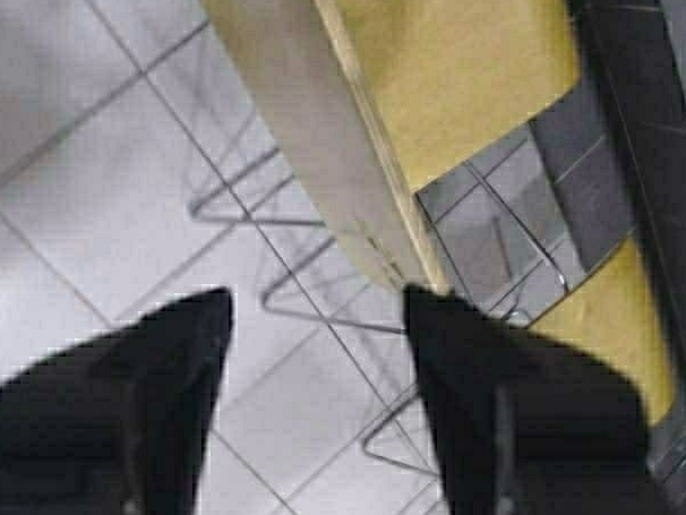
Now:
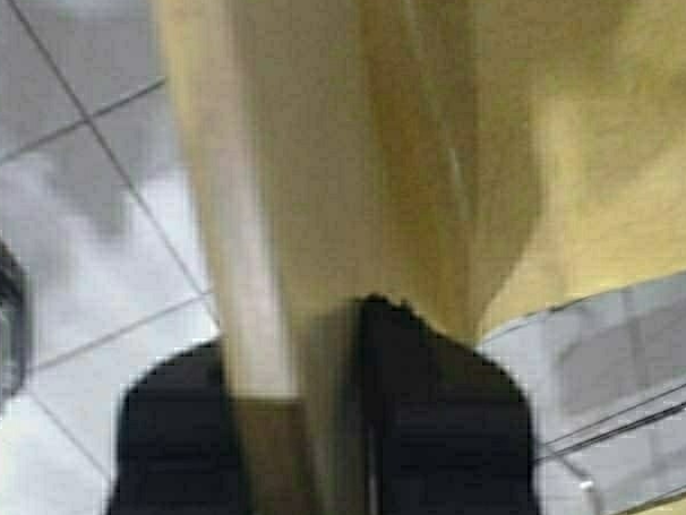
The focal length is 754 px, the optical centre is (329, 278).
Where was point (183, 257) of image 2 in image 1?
[82, 288]
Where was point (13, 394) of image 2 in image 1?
out of view
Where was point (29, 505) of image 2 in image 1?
out of view
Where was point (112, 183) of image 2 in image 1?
[11, 238]
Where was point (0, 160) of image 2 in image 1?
out of view
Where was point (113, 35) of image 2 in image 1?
out of view
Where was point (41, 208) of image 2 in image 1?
out of view
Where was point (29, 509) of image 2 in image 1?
out of view
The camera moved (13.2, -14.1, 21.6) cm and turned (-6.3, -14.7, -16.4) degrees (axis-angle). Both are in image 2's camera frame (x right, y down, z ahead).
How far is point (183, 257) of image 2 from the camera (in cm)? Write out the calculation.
In image 1: (82, 288)
Lens distortion: small
With the camera's turn undone = (82, 288) rotated by (6.3, 14.7, 16.4) degrees = (299, 166)
Disparity in x = 299 - 183 = 116 px
Pixels from centre = 299 - 329 = -30 px
Depth = (focal length × move right - pixels from centre × move ahead) / disparity = (754 × 13.2 - (-30) × 21.6) / 116 = (9952.8 - (-648)) / 116 = 10600.8 / 116 = 91.4 cm
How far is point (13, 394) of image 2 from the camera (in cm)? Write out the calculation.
In image 1: out of view, so can't triangulate
Depth ≈ 96.2 cm
